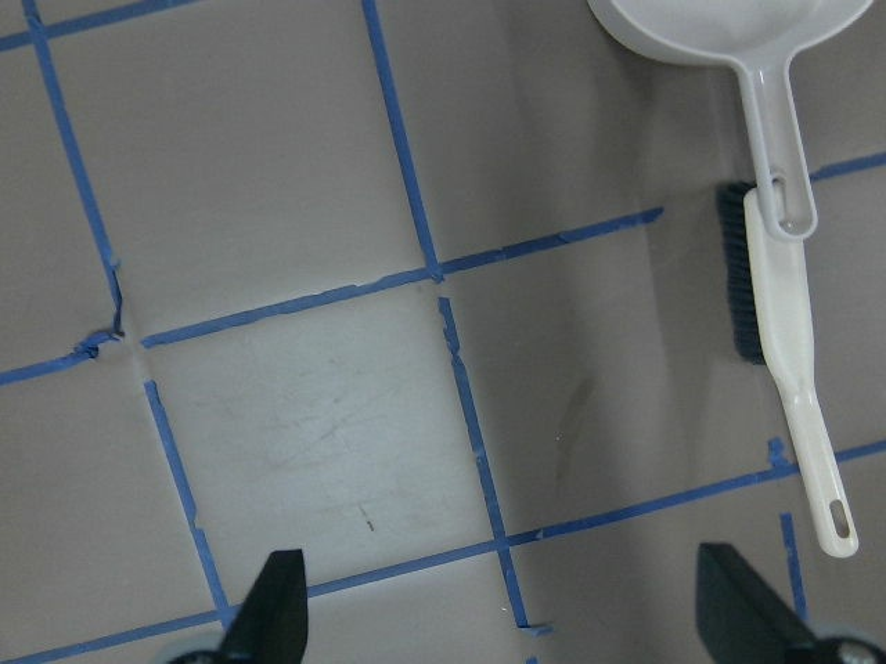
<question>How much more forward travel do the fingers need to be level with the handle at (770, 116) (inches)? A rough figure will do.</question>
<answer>Approximately 12 in.</answer>
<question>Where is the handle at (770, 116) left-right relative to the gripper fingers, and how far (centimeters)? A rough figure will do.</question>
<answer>For the handle at (770, 116): 21 cm to the right.</answer>
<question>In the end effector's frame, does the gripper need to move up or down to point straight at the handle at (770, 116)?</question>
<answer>To aim directly at the handle at (770, 116), the end effector must shift, in its own frame, up.</answer>
